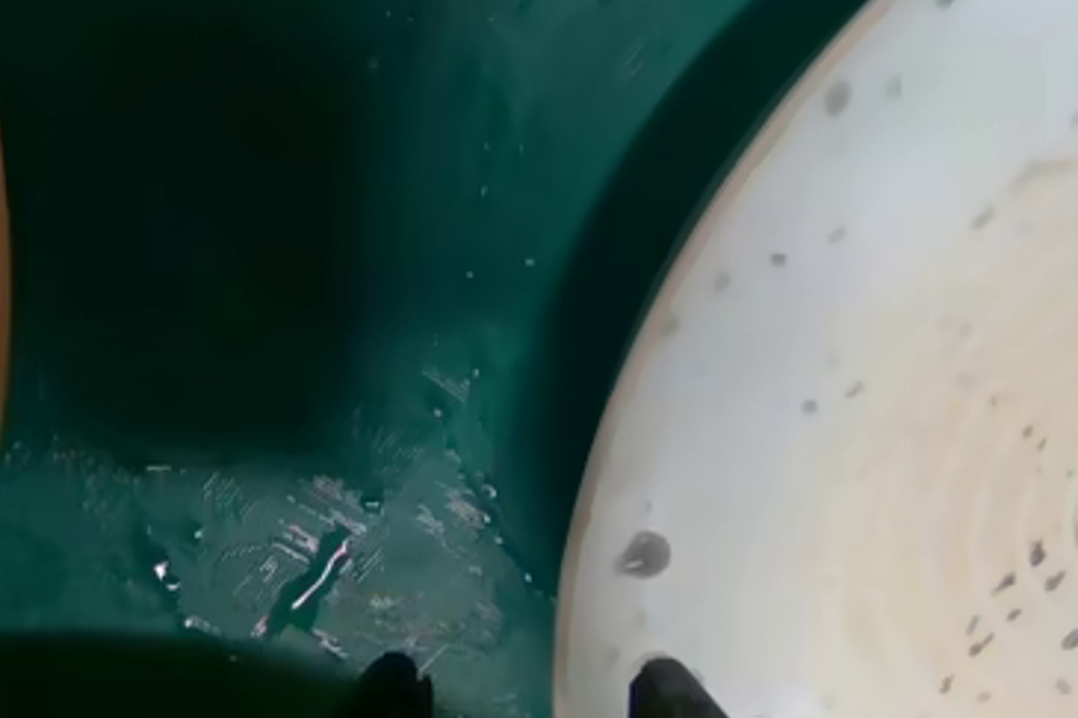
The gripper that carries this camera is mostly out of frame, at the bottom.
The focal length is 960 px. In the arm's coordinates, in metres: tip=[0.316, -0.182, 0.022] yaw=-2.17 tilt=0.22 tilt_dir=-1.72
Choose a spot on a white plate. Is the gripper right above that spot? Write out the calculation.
White plate: pixel (970, 483)
Spot straight below the gripper: (481, 563)
Error right in the picture ≈ 0.065 m
Error up in the picture ≈ 0.006 m
Picture right, in the arm's axes = (cos(yaw), sin(yaw)) = (cos(-2.17), sin(-2.17)) = (-0.564, -0.826)
Picture up, in the arm's axes = (-sin(yaw), cos(yaw)) = (0.826, -0.564)
Move = error right × picture right + error up × picture up = 0.065 × (-0.564, -0.826) + 0.006 × (0.826, -0.564) = (-0.032, -0.057) m
Goal = tip + move = (0.316, -0.182) + (-0.032, -0.057) = (0.284, -0.239) m
Distance to move = √((-0.032)² + (-0.057)²) = 0.065 m
Lined up (within 0.02 m)? 0.065 ≥ 0.02, so no
